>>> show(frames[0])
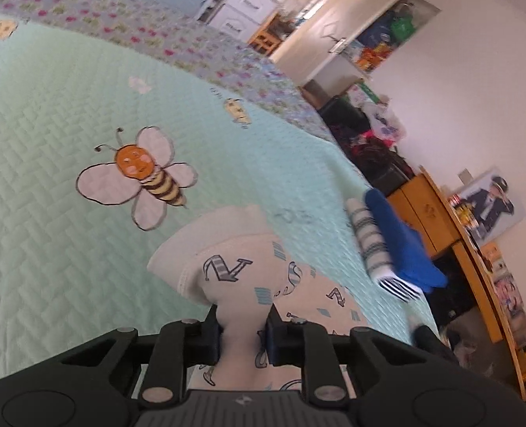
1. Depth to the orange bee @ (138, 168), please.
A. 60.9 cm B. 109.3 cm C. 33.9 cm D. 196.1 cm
C
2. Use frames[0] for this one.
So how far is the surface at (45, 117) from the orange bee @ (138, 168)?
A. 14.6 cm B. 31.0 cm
A
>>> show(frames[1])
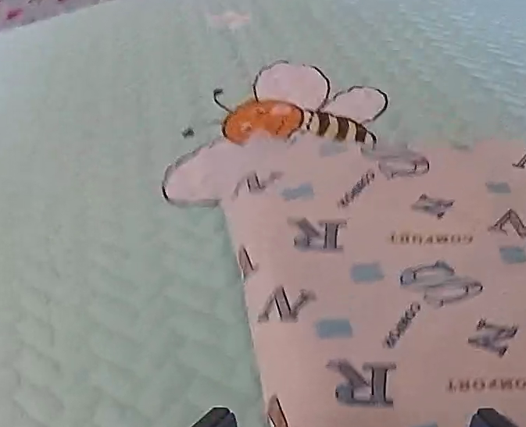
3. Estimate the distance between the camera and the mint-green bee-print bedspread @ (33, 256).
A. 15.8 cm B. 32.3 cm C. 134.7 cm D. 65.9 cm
B
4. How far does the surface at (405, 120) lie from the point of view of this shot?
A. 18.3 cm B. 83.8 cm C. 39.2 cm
C
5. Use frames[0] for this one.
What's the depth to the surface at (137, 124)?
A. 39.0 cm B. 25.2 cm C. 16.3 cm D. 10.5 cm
A
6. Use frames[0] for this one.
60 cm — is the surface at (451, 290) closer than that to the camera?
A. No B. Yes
A
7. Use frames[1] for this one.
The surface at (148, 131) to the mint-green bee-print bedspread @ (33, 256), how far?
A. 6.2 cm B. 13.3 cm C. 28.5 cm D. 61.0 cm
B
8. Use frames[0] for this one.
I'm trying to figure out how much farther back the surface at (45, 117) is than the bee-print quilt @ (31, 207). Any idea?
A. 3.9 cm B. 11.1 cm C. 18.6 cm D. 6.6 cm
D
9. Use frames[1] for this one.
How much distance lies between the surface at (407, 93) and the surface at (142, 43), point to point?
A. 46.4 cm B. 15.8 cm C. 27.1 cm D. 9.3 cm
C
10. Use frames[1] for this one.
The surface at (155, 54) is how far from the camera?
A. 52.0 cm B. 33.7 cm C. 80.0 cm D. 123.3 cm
A
